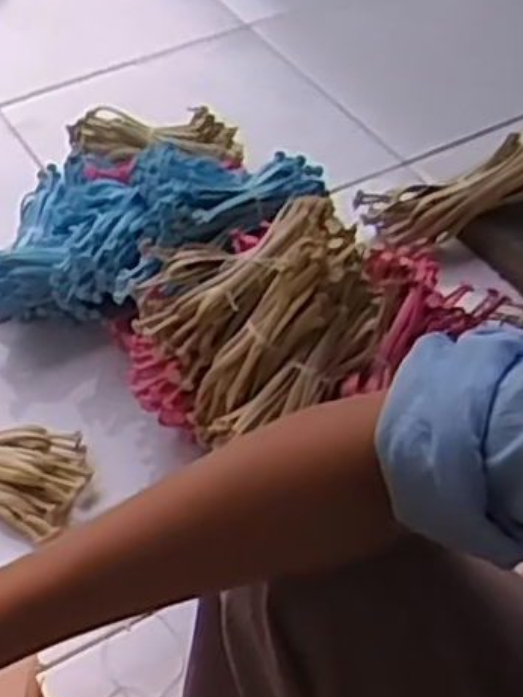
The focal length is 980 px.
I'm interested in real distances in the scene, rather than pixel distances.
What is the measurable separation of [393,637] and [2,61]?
1.467 m

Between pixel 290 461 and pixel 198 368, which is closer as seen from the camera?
pixel 290 461

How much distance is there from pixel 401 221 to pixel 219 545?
0.739 metres

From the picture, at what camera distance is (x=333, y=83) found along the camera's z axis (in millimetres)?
1581

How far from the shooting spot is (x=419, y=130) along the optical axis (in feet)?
5.575

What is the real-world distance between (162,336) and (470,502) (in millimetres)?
525

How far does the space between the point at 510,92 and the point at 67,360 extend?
97.1 centimetres

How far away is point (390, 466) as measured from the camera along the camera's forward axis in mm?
379

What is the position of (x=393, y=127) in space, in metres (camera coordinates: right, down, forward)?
(0.221, -0.369, 1.688)

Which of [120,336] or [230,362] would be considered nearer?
[230,362]

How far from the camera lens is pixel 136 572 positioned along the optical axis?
0.386 metres

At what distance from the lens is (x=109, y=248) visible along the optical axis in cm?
93.0

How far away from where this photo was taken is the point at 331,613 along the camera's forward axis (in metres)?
0.424

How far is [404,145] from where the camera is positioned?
1714mm

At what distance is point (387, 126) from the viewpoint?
5.517ft

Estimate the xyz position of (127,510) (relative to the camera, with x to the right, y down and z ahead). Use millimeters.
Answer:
(-54, 65, 391)

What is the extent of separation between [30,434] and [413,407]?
0.582m

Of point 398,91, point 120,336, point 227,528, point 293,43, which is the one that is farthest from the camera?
point 398,91

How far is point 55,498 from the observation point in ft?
2.854

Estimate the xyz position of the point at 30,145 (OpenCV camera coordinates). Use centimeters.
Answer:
(-29.9, -26.2, 128.4)

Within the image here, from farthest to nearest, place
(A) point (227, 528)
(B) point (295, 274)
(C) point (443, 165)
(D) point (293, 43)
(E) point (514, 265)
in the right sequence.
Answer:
(D) point (293, 43) → (C) point (443, 165) → (E) point (514, 265) → (B) point (295, 274) → (A) point (227, 528)

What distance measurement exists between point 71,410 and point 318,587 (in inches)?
27.79

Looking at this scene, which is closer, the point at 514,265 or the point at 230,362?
the point at 230,362
